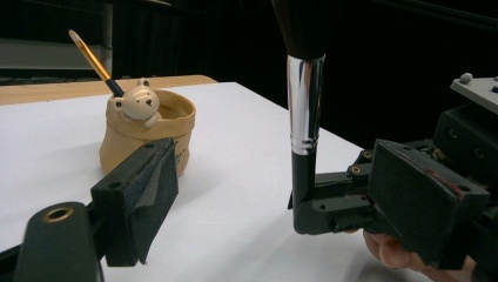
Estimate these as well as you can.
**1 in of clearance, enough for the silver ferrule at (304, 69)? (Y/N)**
Y

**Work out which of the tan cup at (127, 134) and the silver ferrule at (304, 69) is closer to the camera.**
The closer one is the silver ferrule.

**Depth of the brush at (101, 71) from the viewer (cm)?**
The depth is 21.4 cm.

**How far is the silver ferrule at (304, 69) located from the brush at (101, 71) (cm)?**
Estimated: 19.4 cm.

